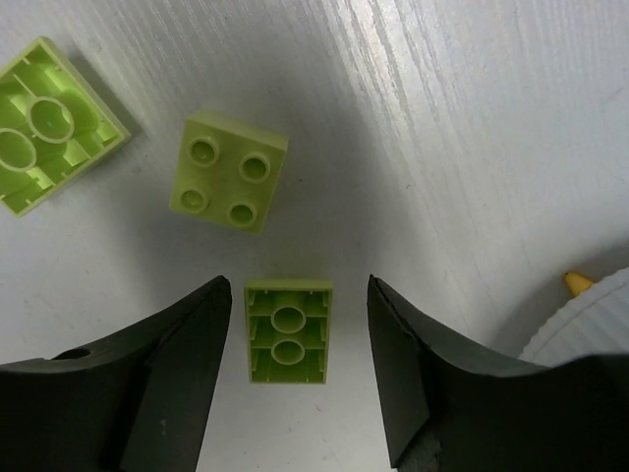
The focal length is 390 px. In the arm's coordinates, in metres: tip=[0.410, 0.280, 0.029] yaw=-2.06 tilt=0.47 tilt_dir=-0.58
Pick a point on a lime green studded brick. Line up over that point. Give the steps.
Lime green studded brick: at (57, 128)
Where the gripper would land: (298, 284)
Gap right in the image ~ -0.071 m
Gap up in the image ~ 0.059 m
Image right, in the arm's axes = (cos(yaw), sin(yaw)) = (cos(-2.06), sin(-2.06)) = (-0.470, -0.883)
Image up, in the arm's axes = (-sin(yaw), cos(yaw)) = (0.883, -0.470)
Move = gap right * image right + gap up * image up = -0.071 * (-0.470, -0.883) + 0.059 * (0.883, -0.470) = (0.085, 0.035) m
New position = tip + move = (0.410, 0.280) + (0.085, 0.035) = (0.495, 0.315) m
Length of the move = sqrt(0.085**2 + 0.035**2) = 0.092 m
Lined up already (within 0.02 m)? 0.092 >= 0.02, so no
